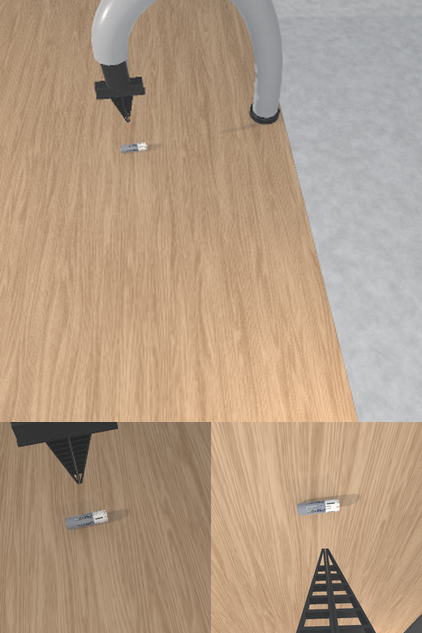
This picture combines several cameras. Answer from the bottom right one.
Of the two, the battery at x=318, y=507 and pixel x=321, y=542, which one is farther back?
The farther one is pixel x=321, y=542.
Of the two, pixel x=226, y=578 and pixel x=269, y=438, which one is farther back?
The farther one is pixel x=226, y=578.
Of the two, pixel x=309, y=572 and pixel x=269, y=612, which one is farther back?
The farther one is pixel x=269, y=612.
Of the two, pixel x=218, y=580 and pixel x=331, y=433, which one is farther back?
The farther one is pixel x=218, y=580.
